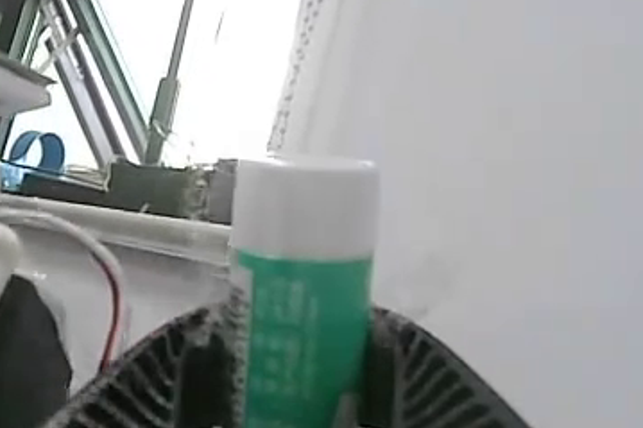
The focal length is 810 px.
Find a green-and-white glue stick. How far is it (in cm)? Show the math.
Location: (301, 239)
Opposite edges: (237, 371), (358, 378)
Span in pixels = √((358 - 237)² + (378 - 371)²) = 121 px
Actual span ≈ 1.8 cm
Distance from the camera = focal length · actual span / span in pixels = 810 · 1.8 / 121 = 12.0 cm
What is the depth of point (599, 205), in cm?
44.4
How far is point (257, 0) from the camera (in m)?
1.039
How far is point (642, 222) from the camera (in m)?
0.426
